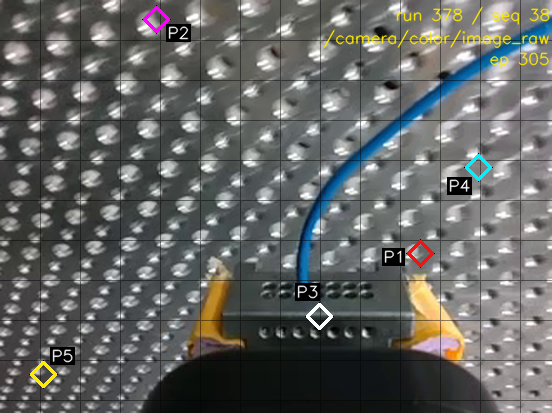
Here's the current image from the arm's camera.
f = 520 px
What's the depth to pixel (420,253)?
24 centimetres

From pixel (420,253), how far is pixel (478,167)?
5 centimetres

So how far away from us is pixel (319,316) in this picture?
11 centimetres

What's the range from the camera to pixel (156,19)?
19 centimetres

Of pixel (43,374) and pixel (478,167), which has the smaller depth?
pixel (478,167)

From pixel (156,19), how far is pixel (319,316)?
14 centimetres

